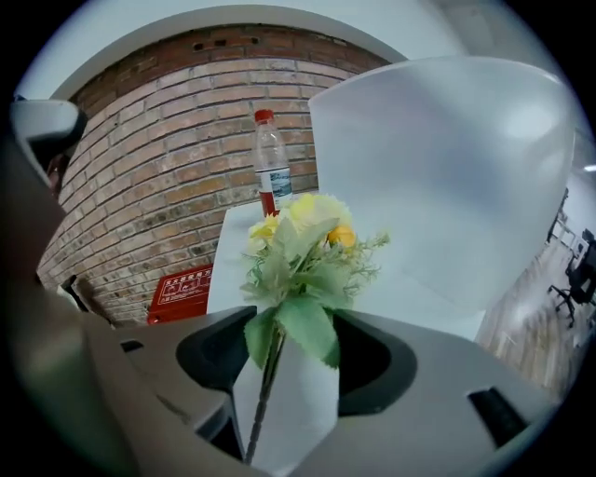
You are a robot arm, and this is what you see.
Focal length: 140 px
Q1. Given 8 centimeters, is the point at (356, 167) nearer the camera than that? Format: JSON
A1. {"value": false}

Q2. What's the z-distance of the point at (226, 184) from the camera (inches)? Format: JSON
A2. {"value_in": 16.8}

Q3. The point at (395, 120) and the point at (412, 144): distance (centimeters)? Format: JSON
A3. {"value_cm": 2.9}

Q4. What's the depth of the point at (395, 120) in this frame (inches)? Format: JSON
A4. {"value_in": 3.8}

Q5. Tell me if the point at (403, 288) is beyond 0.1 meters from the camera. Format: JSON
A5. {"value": true}

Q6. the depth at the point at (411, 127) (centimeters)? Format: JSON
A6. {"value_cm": 8.7}

